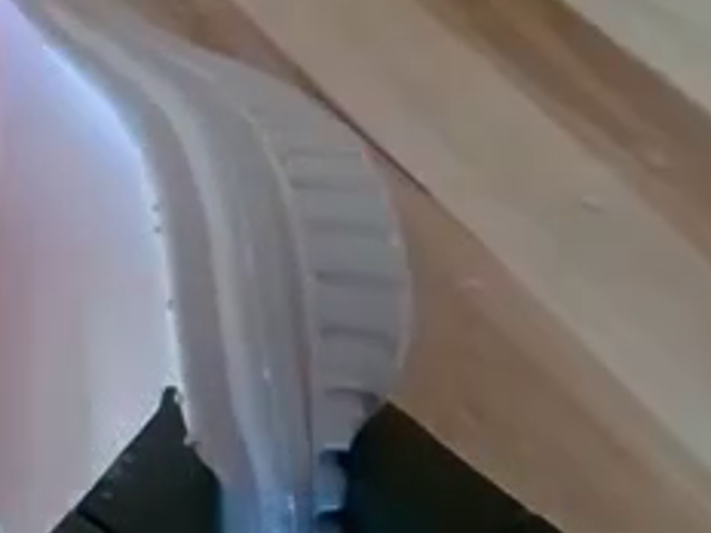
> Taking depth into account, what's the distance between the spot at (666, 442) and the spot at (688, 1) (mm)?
75 millimeters.
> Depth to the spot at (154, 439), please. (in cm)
8.7 centimeters.
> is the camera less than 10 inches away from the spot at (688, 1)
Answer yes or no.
Yes.
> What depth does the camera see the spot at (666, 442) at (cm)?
18.1 centimeters.
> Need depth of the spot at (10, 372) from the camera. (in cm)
17.3 centimeters.
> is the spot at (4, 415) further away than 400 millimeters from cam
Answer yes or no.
No.
